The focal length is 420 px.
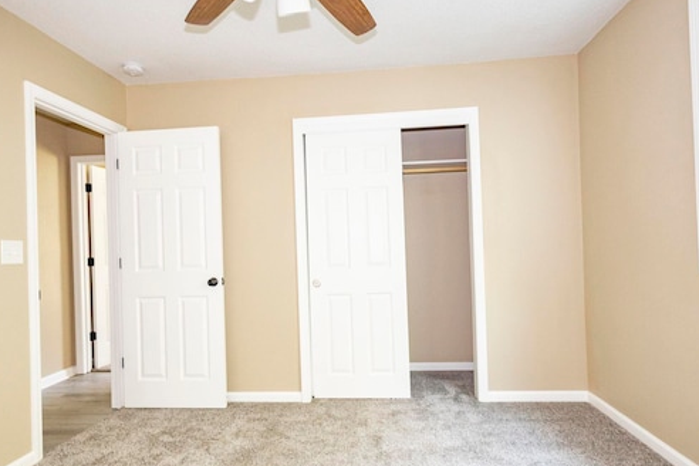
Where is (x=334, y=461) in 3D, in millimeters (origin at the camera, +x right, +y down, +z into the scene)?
(-84, 1237, 2247)

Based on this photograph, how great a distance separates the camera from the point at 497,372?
3114 mm

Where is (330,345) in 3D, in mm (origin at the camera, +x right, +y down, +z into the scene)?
(-153, 882, 3253)

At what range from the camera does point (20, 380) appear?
225 cm

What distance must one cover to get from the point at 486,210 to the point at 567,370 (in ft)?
4.28

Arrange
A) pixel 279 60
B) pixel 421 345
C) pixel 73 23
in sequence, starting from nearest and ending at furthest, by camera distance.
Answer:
pixel 73 23 → pixel 279 60 → pixel 421 345

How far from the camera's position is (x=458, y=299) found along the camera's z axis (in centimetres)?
404

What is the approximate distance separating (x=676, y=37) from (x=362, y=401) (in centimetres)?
285

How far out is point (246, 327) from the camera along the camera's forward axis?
3261mm

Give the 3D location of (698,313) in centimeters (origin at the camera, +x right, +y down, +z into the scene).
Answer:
(160, 37, 195)

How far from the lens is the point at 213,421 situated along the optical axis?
2.83 meters

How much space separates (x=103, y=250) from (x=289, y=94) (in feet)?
8.99

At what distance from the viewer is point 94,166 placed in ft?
14.5

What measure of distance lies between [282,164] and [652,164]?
7.76 feet

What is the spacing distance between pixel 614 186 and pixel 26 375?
3611 mm

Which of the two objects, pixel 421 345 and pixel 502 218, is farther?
pixel 421 345

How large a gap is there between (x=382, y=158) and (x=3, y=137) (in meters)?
2.33

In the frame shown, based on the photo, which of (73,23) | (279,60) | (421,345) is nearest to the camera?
(73,23)

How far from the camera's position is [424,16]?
253 centimetres

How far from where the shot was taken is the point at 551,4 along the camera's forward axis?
2.47 metres

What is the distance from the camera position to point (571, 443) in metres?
2.38

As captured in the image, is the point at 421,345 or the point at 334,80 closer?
the point at 334,80

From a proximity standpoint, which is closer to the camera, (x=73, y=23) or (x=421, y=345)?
(x=73, y=23)
